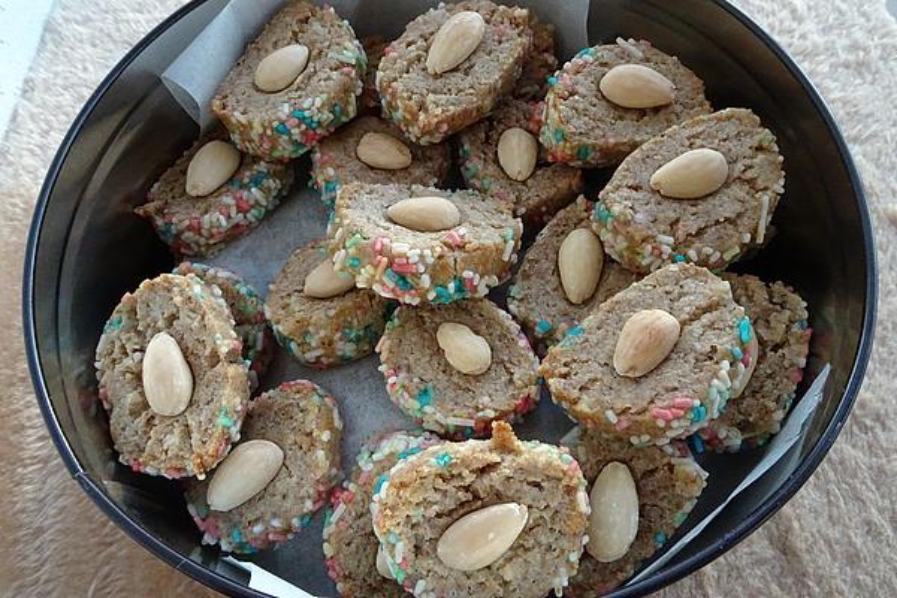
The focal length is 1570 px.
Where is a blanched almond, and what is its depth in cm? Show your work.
Position in the image: (613, 513)
Endpoints: (607, 561), (618, 462)
Apparent size = √((618 − 607)² + (561 − 462)²) = 100 px
Real size ≈ 2.2 cm
Depth = focal length × real size / apparent size = 1570 × 2.2 / 100 = 34.5 cm
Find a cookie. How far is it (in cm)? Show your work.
Position in the image: (661, 340)
Endpoints: (558, 402), (743, 313)
Apparent size = √((743 − 558)² + (402 − 313)²) = 205 px
Real size ≈ 4.5 cm
Depth = focal length × real size / apparent size = 1570 × 4.5 / 205 = 34.5 cm
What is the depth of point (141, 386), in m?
0.362
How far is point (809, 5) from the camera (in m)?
0.455
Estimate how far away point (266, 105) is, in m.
0.388
